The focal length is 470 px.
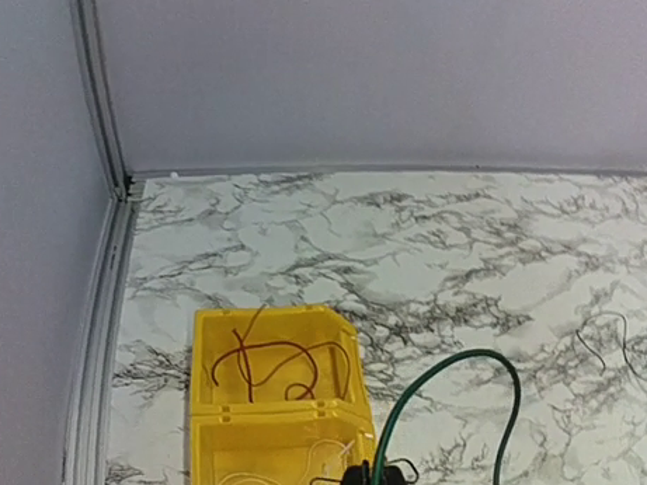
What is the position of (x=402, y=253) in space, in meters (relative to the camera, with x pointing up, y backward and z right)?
(-0.015, -0.672, 0.113)

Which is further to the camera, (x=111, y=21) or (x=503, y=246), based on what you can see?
(x=503, y=246)

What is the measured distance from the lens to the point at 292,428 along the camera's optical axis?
425mm

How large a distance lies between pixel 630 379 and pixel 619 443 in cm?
10.5

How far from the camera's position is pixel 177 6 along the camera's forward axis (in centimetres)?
56.4

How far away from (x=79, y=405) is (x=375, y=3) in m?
0.649

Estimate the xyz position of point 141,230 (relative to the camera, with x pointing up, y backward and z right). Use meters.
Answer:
(0.017, -0.665, -0.269)

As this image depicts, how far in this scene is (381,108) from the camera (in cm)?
73.1

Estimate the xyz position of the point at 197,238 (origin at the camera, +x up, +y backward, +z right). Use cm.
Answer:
(0.5, -66.1, -18.0)

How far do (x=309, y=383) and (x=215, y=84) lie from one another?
17.30 inches

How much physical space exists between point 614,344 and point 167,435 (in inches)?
23.44

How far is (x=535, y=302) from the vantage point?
0.624 meters

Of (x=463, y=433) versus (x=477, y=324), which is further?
(x=477, y=324)

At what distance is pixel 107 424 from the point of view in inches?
18.50

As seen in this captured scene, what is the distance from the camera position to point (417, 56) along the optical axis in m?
0.667

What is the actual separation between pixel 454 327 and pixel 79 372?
1.587 feet

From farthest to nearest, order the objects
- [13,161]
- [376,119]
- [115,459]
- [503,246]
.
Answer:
[376,119], [503,246], [115,459], [13,161]

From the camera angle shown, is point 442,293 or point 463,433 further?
point 442,293

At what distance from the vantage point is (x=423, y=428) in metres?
0.492

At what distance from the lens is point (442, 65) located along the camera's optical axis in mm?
684

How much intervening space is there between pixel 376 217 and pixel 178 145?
1.108ft

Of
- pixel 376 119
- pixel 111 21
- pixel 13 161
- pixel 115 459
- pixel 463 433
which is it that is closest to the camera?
pixel 13 161

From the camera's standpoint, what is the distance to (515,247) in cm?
69.5
